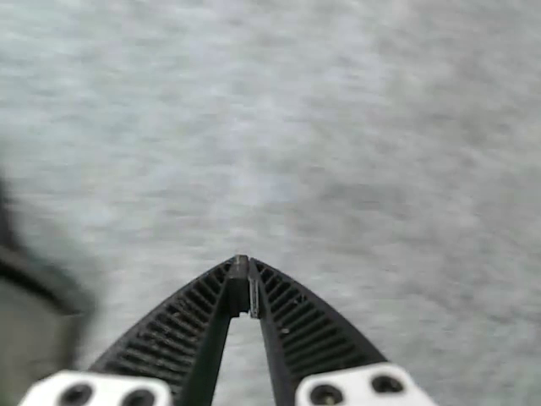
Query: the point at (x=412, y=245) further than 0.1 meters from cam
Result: yes
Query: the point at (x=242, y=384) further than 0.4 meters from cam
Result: no
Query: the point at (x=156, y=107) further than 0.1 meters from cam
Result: yes
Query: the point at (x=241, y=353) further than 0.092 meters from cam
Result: yes
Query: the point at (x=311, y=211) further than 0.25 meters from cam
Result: no
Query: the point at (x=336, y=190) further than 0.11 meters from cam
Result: yes
